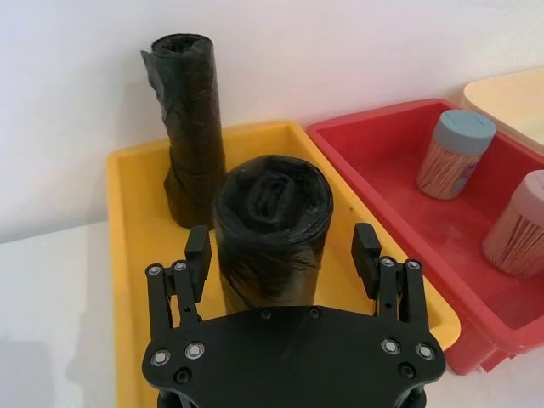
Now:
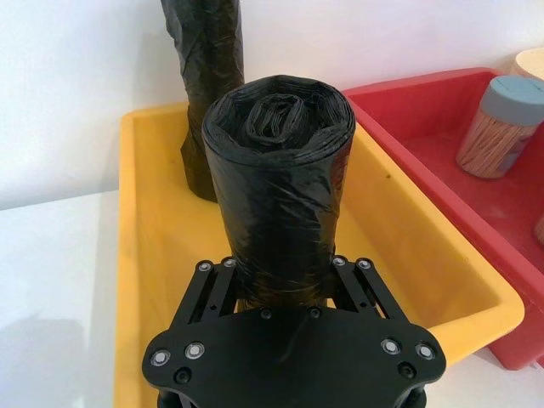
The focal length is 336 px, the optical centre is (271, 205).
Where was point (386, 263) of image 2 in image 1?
[353, 284]
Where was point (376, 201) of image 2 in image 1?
[342, 230]
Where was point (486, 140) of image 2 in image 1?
[440, 167]
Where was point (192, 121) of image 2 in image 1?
[174, 161]
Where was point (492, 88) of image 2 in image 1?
[442, 122]
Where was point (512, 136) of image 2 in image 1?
[461, 164]
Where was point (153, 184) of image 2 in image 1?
[138, 216]
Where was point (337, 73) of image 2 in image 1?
[305, 109]
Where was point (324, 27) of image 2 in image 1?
[292, 71]
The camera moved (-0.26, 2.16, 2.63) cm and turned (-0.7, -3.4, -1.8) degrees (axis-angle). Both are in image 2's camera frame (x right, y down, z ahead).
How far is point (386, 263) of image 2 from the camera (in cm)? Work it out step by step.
Match in image 1: (353, 284)
Lens distortion: small
Corrected for the turn = (353, 284) rotated by (0.7, 3.4, 1.8) degrees = (372, 284)
Disparity in y = 284 − 263 = 21 px
Pixels from centre = 284 − 205 = 79 px
Depth = (focal length × move down − pixels from centre × move ahead) / disparity = (336 × 2.16 − 79 × 2.63) / 21 = (725.76 − 207.77) / 21 = 517.99 / 21 = 24.7 cm
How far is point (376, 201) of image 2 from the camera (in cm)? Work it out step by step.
Match in image 1: (342, 230)
Lens distortion: small
Corrected for the turn = (342, 230) rotated by (0.7, 3.4, 1.8) degrees = (362, 229)
Disparity in y = 229 − 201 = 28 px
Pixels from centre = 229 − 205 = 24 px
Depth = (focal length × move down − pixels from centre × move ahead) / disparity = (336 × 2.16 − 24 × 2.63) / 28 = (725.76 − 63.12) / 28 = 662.64 / 28 = 23.7 cm
